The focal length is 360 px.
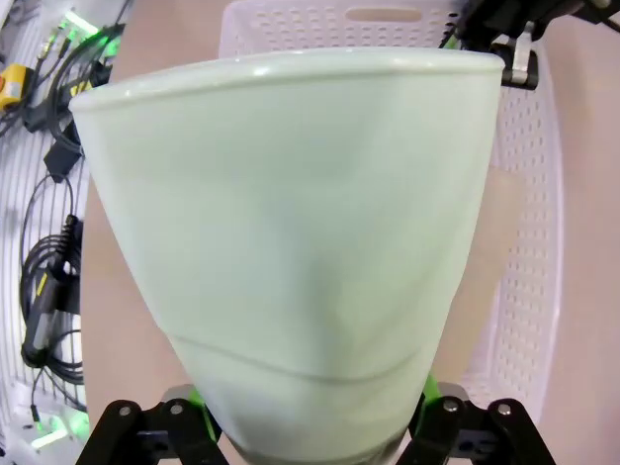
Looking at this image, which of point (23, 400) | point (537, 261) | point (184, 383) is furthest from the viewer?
point (23, 400)

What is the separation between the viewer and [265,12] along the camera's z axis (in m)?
0.209

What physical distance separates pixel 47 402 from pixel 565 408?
2.410 feet

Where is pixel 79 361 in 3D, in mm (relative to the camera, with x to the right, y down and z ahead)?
(-364, 200, 457)

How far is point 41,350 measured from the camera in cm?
43.2

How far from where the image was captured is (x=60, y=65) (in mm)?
447

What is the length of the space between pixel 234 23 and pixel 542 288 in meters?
0.263

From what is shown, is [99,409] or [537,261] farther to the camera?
[99,409]

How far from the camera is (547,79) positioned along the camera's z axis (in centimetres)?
17.7

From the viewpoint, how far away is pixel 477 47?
17.9 cm

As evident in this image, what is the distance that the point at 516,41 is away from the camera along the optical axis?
143mm

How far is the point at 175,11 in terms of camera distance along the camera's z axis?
1.001 ft

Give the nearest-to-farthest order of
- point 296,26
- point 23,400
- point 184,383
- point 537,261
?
point 537,261, point 296,26, point 184,383, point 23,400

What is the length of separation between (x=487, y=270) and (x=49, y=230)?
0.599 meters

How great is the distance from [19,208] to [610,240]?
83.1 cm

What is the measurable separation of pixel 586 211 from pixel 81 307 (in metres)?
0.477

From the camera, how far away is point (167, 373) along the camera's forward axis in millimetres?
284

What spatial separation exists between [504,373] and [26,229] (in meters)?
0.704

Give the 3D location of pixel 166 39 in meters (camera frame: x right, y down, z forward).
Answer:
(-0.143, -0.195, 0.304)

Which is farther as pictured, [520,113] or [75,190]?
[75,190]

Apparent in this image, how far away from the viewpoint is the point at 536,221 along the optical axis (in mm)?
202

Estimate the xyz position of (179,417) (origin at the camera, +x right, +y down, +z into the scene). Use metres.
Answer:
(-0.037, 0.052, 0.087)

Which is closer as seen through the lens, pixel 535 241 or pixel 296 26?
pixel 535 241
